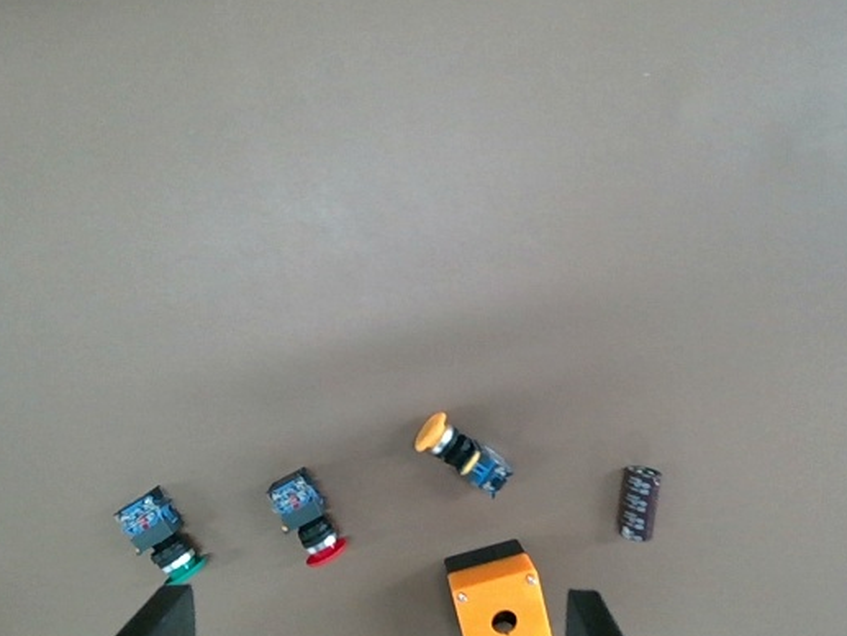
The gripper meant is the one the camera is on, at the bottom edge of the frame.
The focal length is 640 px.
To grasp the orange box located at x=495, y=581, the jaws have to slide right.
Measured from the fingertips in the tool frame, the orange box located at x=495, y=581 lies 69 mm right, 150 mm down and 339 mm forward.
